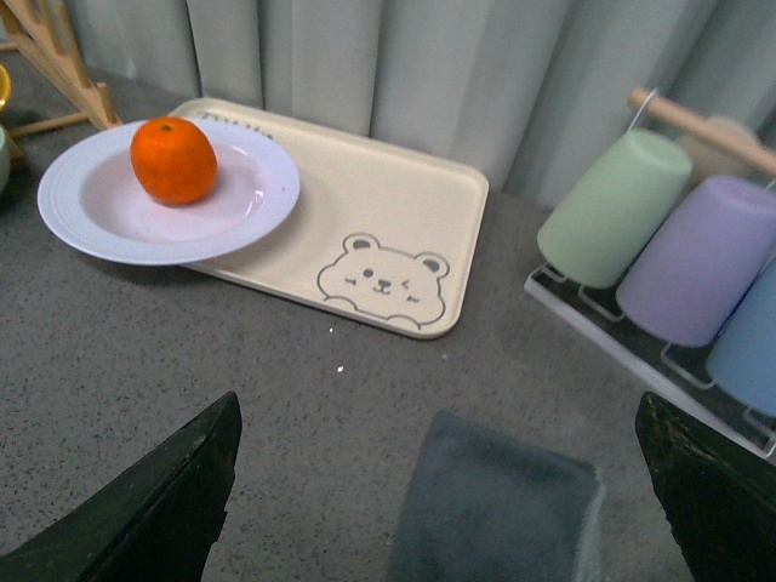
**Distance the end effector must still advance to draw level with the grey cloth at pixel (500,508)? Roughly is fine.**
around 12cm

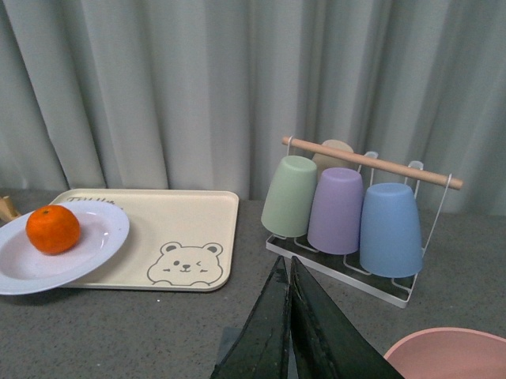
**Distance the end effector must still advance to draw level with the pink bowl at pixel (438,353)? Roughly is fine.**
around 10cm

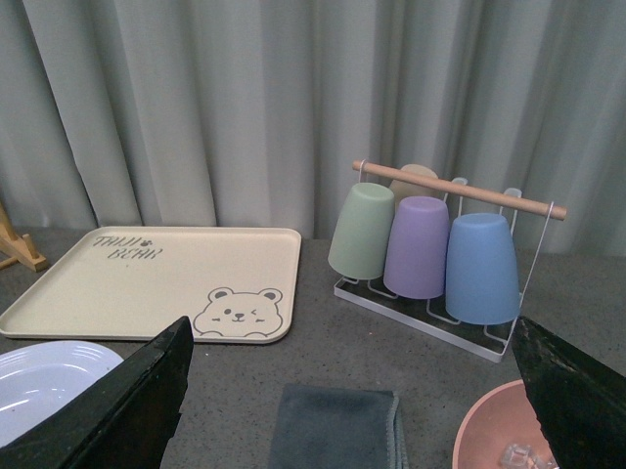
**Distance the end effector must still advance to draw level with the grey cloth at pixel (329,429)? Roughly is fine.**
around 15cm

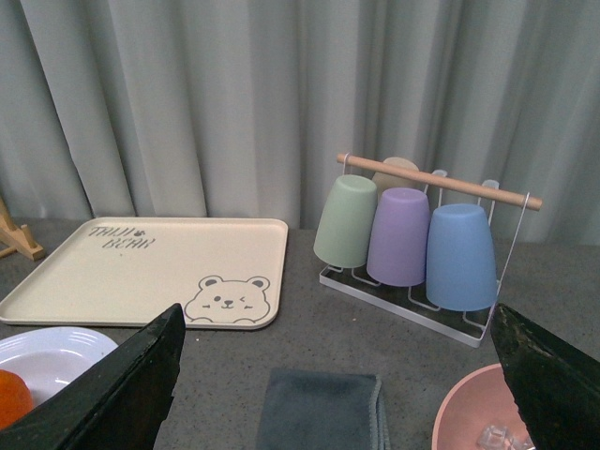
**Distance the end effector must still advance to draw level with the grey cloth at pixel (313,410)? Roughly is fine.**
around 15cm

